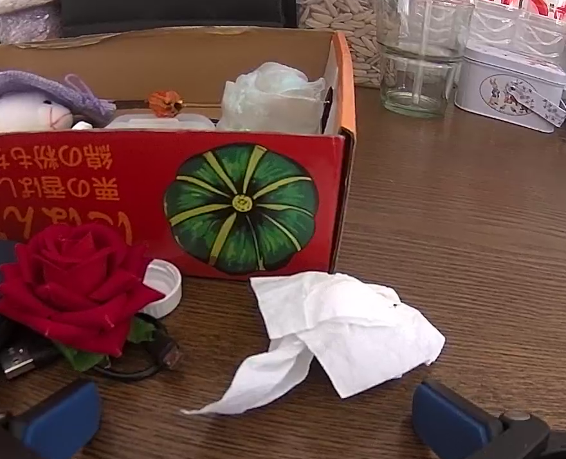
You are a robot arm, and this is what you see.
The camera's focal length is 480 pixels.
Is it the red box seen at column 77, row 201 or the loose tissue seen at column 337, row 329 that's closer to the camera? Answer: the loose tissue
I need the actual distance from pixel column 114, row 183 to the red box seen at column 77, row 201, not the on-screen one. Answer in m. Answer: 0.021 meters
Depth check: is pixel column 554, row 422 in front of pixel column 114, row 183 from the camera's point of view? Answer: yes
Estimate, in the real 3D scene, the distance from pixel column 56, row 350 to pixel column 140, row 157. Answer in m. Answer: 0.079 meters
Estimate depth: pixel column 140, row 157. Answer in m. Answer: 0.171 meters
